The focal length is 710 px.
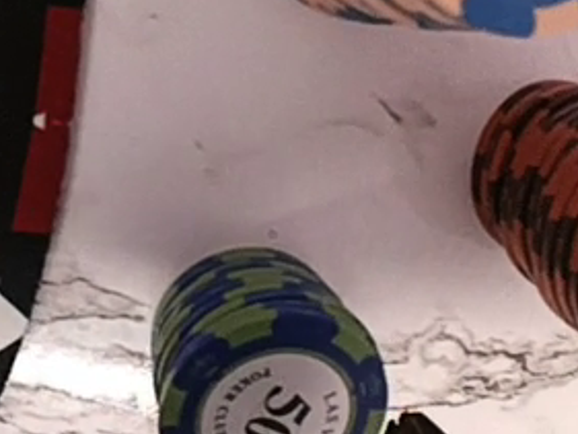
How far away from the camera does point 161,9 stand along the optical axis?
0.420 feet

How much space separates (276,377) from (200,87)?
0.06 metres

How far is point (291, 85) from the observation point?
138mm

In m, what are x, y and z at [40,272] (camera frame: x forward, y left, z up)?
(0.135, 0.049, -0.012)

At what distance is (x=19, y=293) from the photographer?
13.5 cm

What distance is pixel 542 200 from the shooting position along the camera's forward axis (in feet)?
0.40

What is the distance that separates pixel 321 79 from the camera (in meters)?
0.14

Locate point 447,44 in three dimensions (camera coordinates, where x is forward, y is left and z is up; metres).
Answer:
(0.143, -0.034, 0.035)

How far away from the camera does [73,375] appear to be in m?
0.14

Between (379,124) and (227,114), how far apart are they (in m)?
0.03

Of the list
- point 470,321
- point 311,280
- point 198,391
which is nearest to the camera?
point 198,391

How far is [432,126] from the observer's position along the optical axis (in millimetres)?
147

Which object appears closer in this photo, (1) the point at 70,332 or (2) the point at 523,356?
(1) the point at 70,332

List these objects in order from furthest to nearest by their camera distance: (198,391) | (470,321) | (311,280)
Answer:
(470,321), (311,280), (198,391)

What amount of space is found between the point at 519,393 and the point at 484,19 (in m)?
0.12

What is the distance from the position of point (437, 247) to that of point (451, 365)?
0.100 ft

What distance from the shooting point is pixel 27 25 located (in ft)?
0.40

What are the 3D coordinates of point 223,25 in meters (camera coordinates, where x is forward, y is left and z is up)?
(0.132, 0.012, 0.036)

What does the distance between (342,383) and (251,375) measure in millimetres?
16

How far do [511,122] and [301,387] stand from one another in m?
0.07

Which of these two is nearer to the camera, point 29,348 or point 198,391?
point 198,391

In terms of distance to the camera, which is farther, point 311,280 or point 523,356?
point 523,356

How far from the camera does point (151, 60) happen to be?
13.0 centimetres
